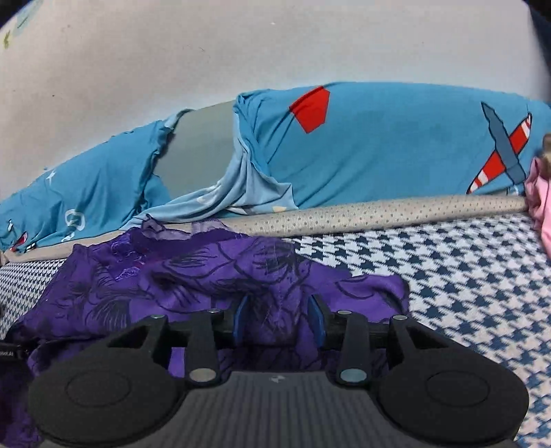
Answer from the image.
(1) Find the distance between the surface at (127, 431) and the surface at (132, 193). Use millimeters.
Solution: That's roughly 387 mm.
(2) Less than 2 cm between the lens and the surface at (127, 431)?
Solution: No
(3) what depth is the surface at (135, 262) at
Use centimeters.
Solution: The depth is 27.0 cm.
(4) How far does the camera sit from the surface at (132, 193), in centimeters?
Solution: I'd estimate 34.9 cm.
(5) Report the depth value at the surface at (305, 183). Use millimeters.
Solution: Close to 316 mm.
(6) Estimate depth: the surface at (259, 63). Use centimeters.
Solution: Somewhere near 32.8 cm.
